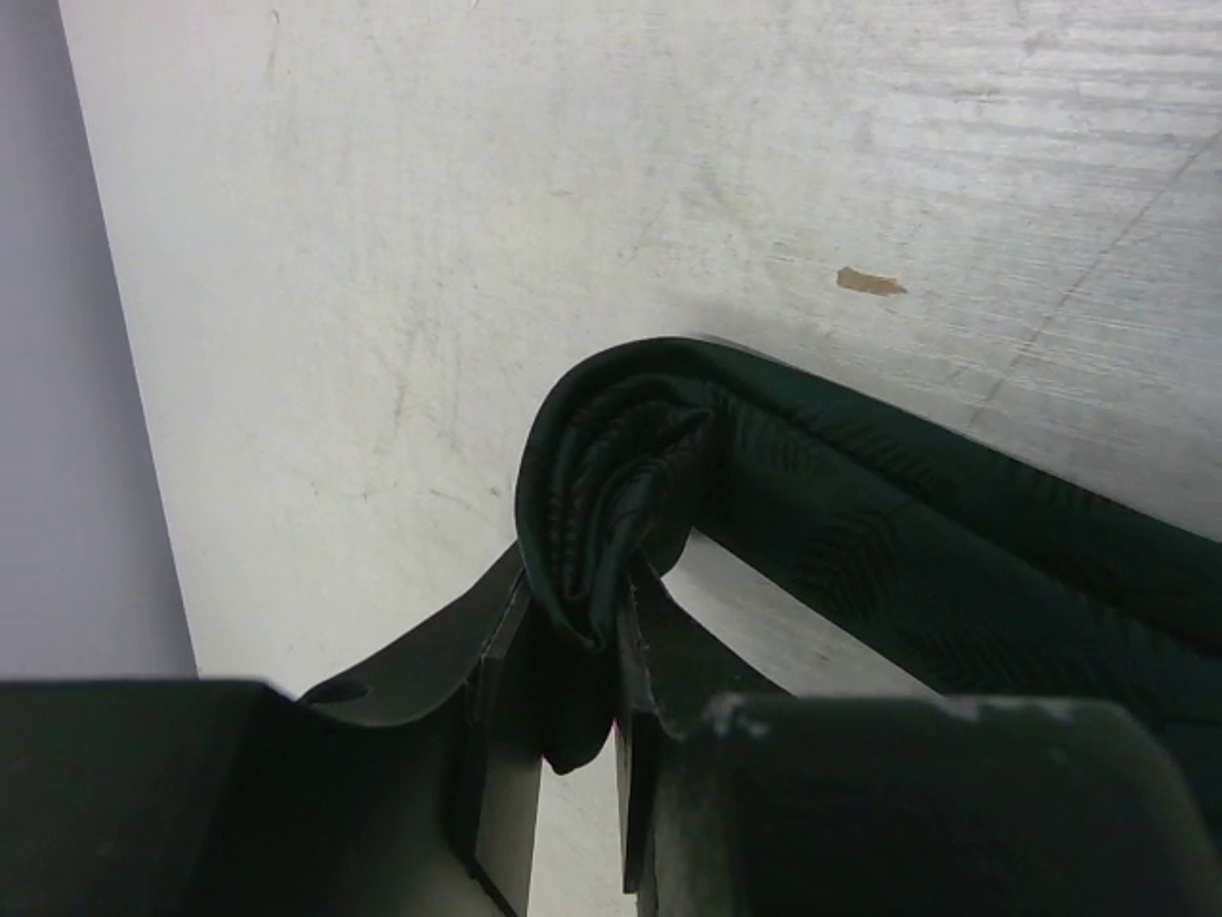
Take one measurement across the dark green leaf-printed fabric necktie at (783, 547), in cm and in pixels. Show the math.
Real size ≈ 9.9 cm
Edges: (523, 558), (1180, 531)
Size in pixels = √((1180 − 523)² + (558 − 531)²) = 658 px
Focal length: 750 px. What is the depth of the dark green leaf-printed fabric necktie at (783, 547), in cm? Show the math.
Distance = focal length × real size ÷ size in pixels = 750 × 9.9 ÷ 658 = 11.3 cm
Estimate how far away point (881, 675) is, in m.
0.150
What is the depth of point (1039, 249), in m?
0.112
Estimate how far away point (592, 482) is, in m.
0.145
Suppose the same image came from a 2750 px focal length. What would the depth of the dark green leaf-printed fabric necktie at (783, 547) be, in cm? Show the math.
Distance = focal length × real size ÷ size in pixels = 2750 × 9.9 ÷ 658 = 41.4 cm
